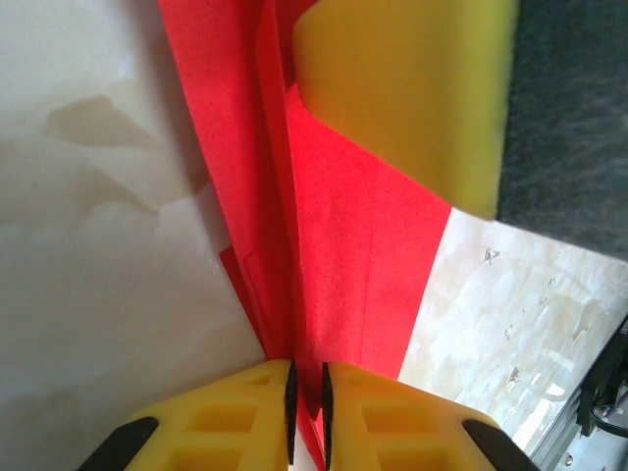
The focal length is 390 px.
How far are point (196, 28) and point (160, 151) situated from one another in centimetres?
2.0

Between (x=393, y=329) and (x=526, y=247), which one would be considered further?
(x=526, y=247)

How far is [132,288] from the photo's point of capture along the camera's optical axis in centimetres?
6.8

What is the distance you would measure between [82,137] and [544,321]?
239 millimetres

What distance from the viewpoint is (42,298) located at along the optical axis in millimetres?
60

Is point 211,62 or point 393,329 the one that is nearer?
point 211,62

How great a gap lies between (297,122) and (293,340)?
1.96 inches

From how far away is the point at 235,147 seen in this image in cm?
7.0

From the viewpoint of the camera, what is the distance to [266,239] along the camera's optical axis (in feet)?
0.260

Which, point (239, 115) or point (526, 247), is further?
point (526, 247)

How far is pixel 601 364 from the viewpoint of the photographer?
33.7cm

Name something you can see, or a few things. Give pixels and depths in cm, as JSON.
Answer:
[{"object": "paper", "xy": [362, 235], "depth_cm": 9.9}]

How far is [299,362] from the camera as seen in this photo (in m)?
0.092

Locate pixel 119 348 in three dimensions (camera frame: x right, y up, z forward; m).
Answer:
(-0.034, -0.020, 0.069)

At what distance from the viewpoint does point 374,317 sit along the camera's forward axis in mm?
110

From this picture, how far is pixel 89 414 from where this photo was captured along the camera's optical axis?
0.225 ft

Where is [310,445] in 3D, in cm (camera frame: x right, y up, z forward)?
(0.1, -5.8, 10.7)

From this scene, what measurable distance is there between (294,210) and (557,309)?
21.7 cm
